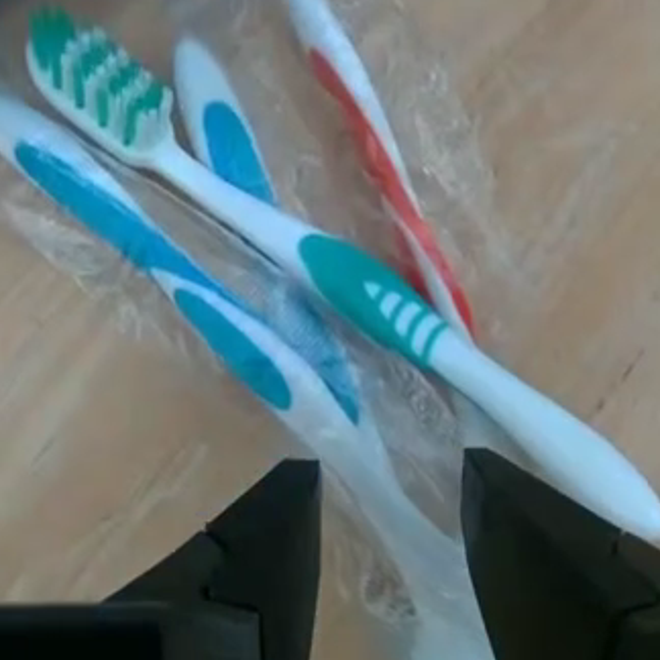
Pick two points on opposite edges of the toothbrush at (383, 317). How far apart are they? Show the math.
Real size ≈ 15.5 cm
Opposite edges: (33, 33), (656, 539)
Size in the image = √((656 − 33)² + (539 − 33)²) = 803 px
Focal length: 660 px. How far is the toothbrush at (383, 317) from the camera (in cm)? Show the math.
Depth = focal length × real size ÷ size in the image = 660 × 15.5 ÷ 803 = 12.7 cm
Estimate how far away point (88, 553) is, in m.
0.126
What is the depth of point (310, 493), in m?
0.087
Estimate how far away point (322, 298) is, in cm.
12.9
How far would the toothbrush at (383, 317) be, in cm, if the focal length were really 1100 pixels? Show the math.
Depth = focal length × real size ÷ size in the image = 1100 × 15.5 ÷ 803 = 21.2 cm
